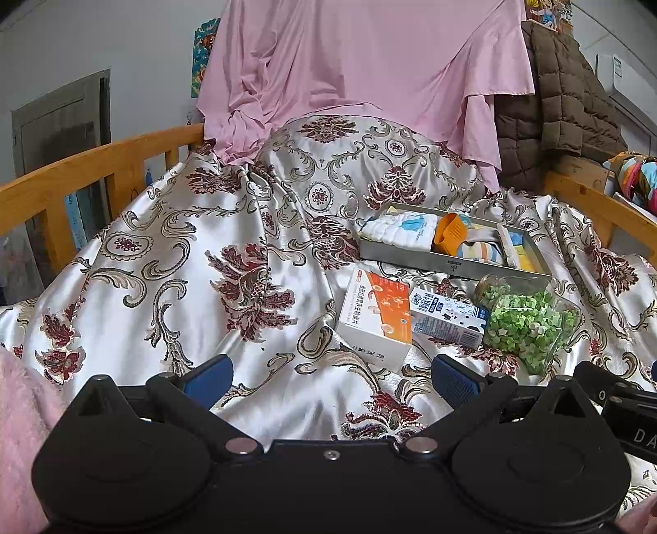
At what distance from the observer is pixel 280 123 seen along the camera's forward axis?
101.7cm

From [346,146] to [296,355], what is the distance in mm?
629

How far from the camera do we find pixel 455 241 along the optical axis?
51.3 cm

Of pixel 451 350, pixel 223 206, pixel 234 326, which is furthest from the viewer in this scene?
pixel 223 206

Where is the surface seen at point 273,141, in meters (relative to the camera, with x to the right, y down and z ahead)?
(-0.169, -0.409, 0.805)

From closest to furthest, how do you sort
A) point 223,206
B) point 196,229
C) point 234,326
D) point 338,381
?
point 338,381 → point 234,326 → point 196,229 → point 223,206

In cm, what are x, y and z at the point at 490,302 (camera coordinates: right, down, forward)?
(21.4, 2.6, 38.0)

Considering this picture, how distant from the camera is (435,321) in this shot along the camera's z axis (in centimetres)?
37.1

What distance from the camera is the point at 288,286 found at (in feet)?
1.31

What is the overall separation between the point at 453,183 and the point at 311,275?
0.54 m

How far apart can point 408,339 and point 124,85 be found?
1.58m

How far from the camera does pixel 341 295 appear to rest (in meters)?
0.39

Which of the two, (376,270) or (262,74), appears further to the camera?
(262,74)

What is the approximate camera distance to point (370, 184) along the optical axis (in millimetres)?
725

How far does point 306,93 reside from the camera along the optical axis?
102.2cm

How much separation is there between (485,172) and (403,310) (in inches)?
29.15

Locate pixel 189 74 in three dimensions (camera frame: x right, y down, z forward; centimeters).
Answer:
(-61.3, -90.0, 98.8)

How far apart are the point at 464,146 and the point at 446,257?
1.973ft

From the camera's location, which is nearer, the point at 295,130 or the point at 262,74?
the point at 295,130

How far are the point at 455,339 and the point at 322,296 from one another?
17.8 cm

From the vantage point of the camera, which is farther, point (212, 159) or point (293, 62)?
point (293, 62)

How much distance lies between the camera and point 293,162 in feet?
2.32

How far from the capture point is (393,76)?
38.60 inches
